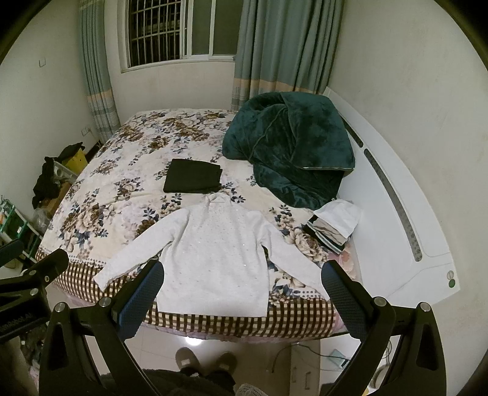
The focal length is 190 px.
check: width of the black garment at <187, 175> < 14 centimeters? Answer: no
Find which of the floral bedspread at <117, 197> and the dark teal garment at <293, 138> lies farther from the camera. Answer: dark teal garment
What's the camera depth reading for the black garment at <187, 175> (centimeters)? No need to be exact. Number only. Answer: 98
